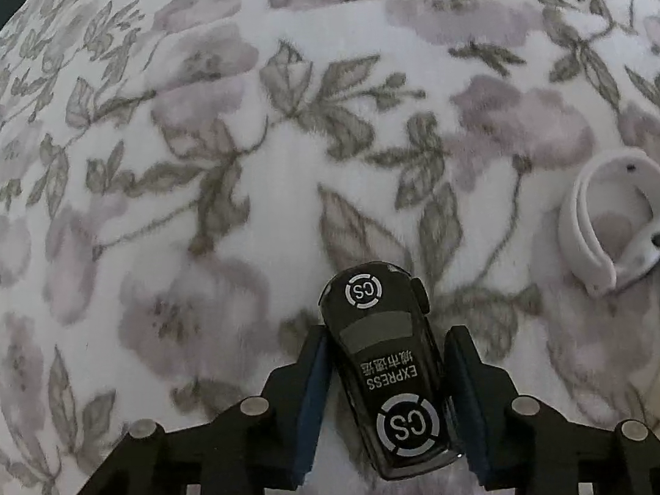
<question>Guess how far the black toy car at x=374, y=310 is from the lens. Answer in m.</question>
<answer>0.107 m.</answer>
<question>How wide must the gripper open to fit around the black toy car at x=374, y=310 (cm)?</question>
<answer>3.0 cm.</answer>
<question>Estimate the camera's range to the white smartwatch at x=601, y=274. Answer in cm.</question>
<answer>11.6 cm.</answer>
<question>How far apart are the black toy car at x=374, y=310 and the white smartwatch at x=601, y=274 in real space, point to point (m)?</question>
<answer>0.080 m.</answer>
